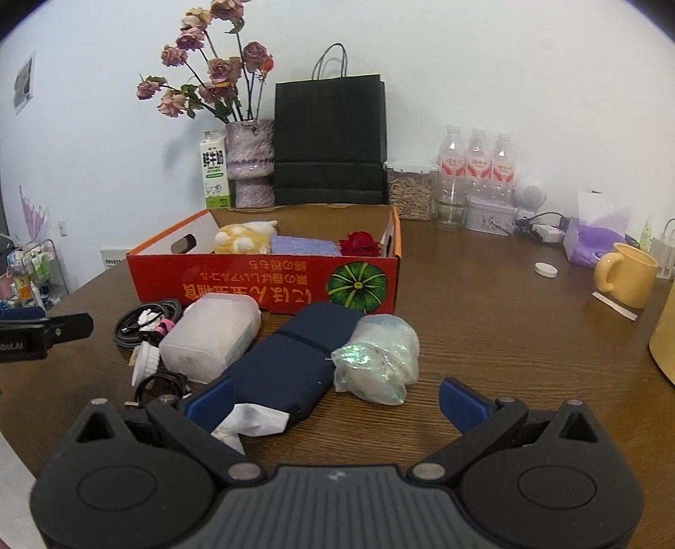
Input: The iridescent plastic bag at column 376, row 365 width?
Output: ~2.3 inches
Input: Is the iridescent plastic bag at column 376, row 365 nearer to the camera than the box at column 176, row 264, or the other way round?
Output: the iridescent plastic bag
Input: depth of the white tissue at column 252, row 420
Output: ~7.2 inches
